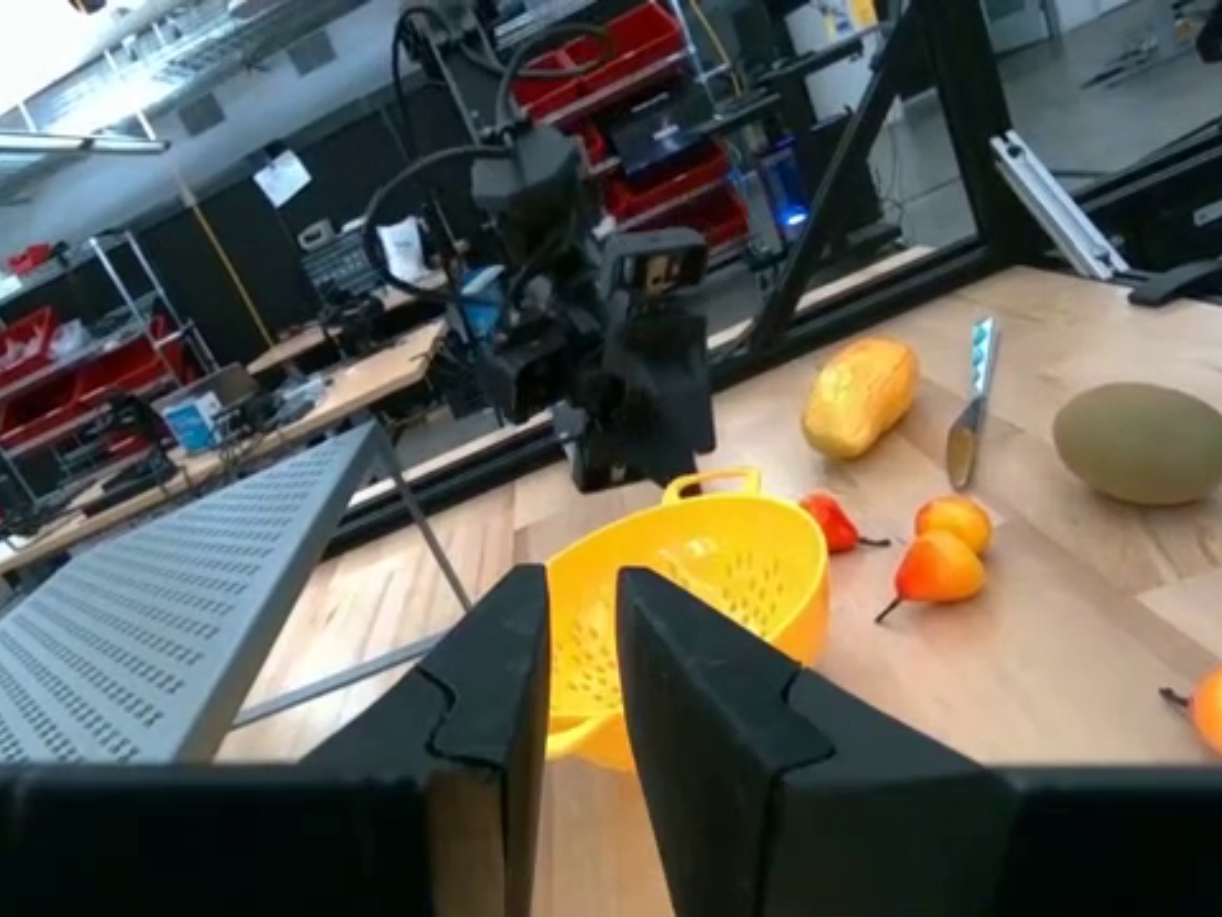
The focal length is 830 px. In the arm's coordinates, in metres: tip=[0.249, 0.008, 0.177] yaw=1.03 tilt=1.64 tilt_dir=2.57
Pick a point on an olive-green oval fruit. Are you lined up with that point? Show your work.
Olive-green oval fruit: pixel (1146, 444)
Where the gripper would land, going straight down: below the picture
Offset right in the picture: about 0.221 m
Offset up in the picture: about 0.238 m
Picture right, in the arm's axes = (cos(yaw), sin(yaw)) = (cos(1.03), sin(1.03)) = (0.515, 0.857)
Picture up, in the arm's axes = (-sin(yaw), cos(yaw)) = (-0.857, 0.515)
Move = offset right * picture right + offset up * picture up = 0.221 * (0.515, 0.857) + 0.238 * (-0.857, 0.515) = (-0.090, 0.312) m
Goal = tip + move = (0.249, 0.008) + (-0.090, 0.312) = (0.159, 0.320) m
Distance to move = sqrt((-0.090)^2 + 0.312^2) = 0.325 m
Lined up (within 0.02 m)? 0.325 >= 0.02, so no
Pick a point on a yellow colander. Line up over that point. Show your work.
Yellow colander: pixel (734, 543)
Where the gripper would land, going straight down: below the picture
Offset right in the picture: about 0.048 m
Offset up in the picture: about 0.266 m
Picture right, in the arm's axes = (cos(yaw), sin(yaw)) = (cos(1.03), sin(1.03)) = (0.515, 0.857)
Picture up, in the arm's axes = (-sin(yaw), cos(yaw)) = (-0.857, 0.515)
Move = offset right * picture right + offset up * picture up = 0.048 * (0.515, 0.857) + 0.266 * (-0.857, 0.515) = (-0.203, 0.178) m
Goal = tip + move = (0.249, 0.008) + (-0.203, 0.178) = (0.046, 0.186) m
Distance to move = sqrt((-0.203)^2 + 0.178^2) = 0.270 m
Lined up before the move (within 0.02 m)? 0.270 >= 0.02, so no
